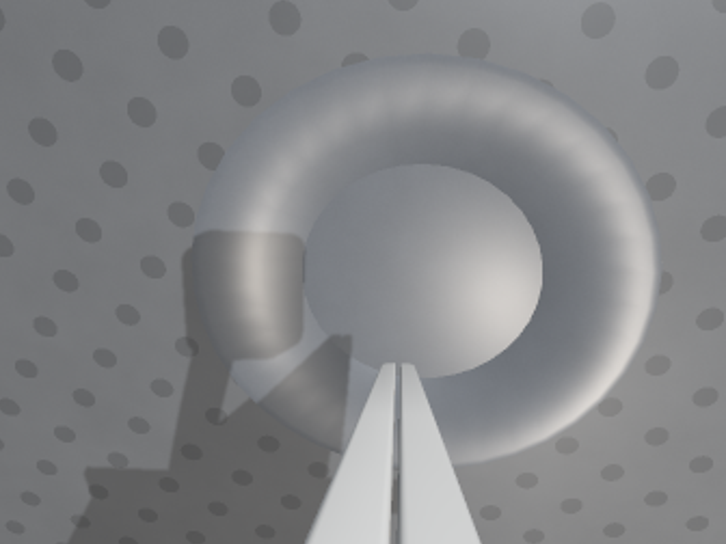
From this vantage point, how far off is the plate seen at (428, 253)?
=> About 15.4 cm
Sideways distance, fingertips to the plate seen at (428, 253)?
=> Right: 1.0 cm
